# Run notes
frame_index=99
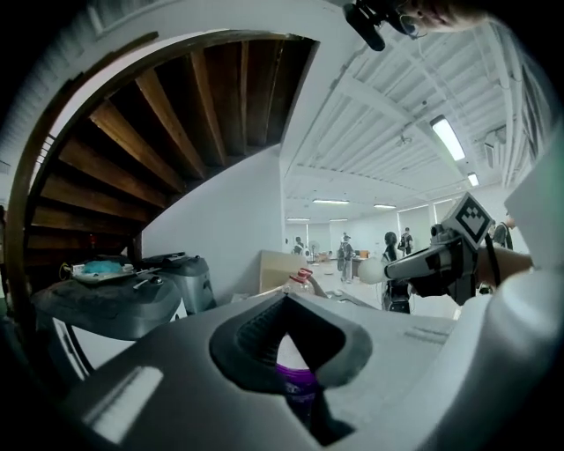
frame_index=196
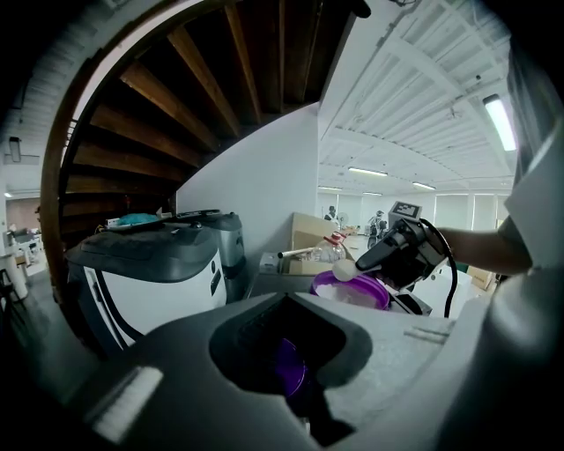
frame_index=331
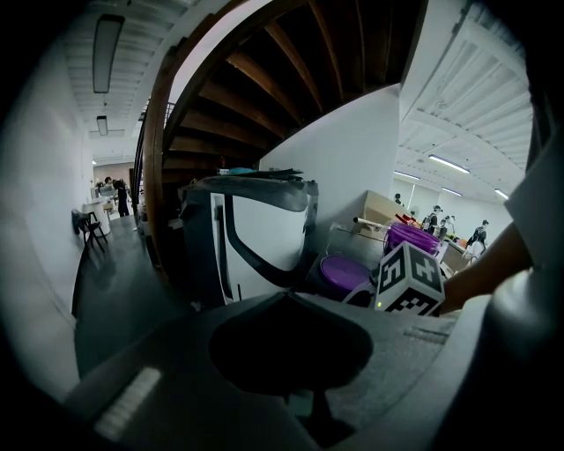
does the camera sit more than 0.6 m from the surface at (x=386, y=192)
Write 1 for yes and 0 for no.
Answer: 1
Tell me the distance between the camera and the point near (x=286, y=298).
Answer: 0.10 m
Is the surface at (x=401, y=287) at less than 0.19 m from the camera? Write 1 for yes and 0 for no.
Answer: 1
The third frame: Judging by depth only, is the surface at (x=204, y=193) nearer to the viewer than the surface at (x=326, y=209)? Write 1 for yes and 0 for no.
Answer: 1
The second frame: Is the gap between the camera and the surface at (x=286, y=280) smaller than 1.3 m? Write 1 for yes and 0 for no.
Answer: 1
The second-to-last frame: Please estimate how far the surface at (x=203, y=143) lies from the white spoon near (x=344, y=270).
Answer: 1.43 m
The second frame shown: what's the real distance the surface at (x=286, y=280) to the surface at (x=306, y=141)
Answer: 1.48 m
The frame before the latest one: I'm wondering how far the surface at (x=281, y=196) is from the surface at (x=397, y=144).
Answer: 2.68 m
